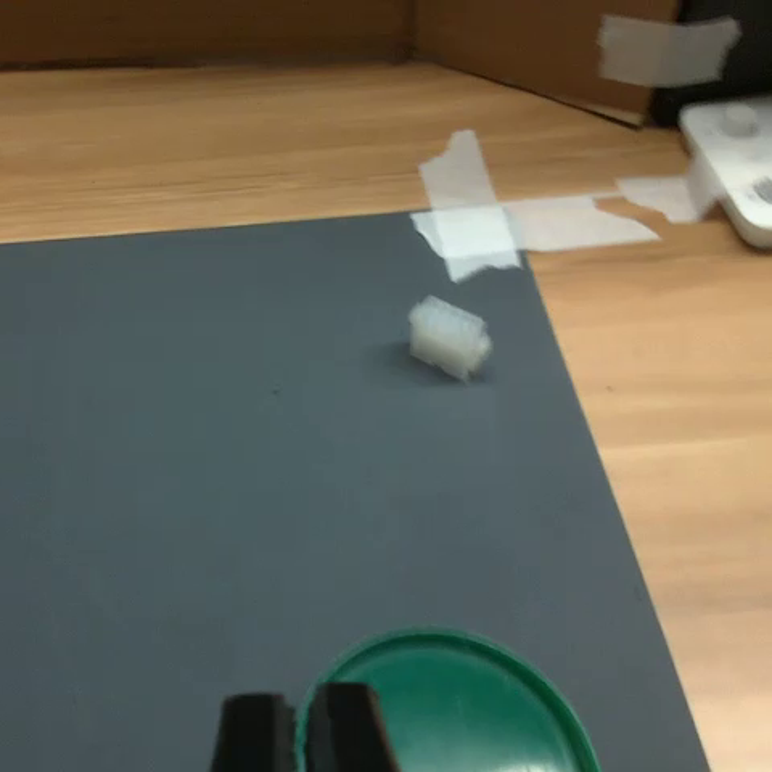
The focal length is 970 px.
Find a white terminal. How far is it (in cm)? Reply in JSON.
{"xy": [449, 338], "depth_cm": 36.5}
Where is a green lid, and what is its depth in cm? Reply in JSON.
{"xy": [467, 708], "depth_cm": 29.5}
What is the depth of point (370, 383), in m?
0.375
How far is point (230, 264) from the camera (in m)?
0.419
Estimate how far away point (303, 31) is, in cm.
50.5
